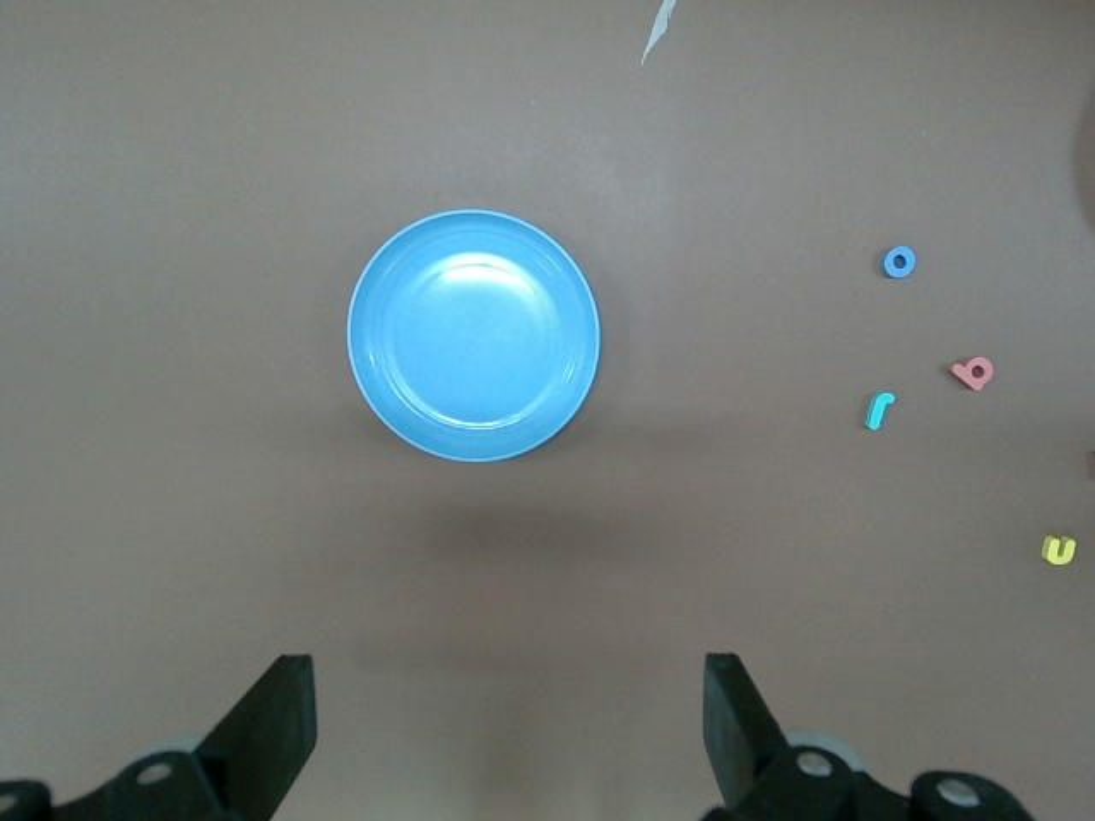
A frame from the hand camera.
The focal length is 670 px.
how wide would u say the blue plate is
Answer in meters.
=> Something like 0.197 m.
